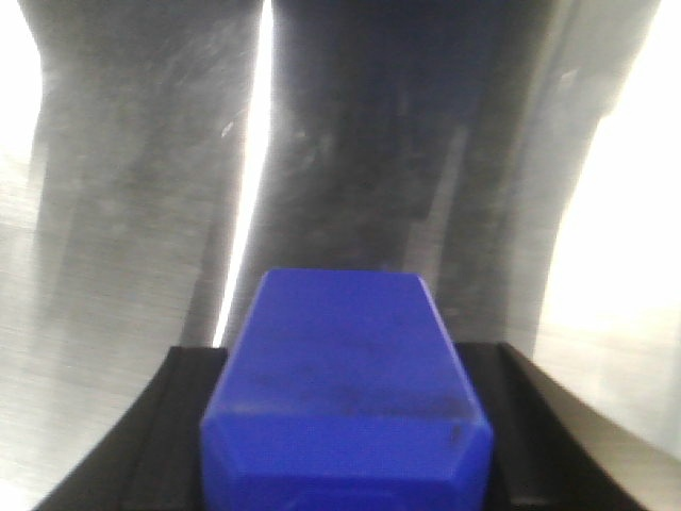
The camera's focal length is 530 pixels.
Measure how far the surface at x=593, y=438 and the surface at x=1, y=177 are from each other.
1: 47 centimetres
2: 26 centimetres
2: 26 centimetres

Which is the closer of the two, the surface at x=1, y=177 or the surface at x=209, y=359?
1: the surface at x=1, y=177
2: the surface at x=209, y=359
2: the surface at x=209, y=359

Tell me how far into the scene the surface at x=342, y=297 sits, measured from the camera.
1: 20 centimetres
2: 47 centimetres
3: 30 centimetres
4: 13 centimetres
4: 13 centimetres

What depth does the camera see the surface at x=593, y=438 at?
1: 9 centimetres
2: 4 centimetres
1: 9 centimetres

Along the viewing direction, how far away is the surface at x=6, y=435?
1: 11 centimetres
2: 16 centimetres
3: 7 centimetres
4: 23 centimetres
4: 23 centimetres

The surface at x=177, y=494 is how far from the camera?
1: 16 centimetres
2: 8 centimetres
2: 8 centimetres

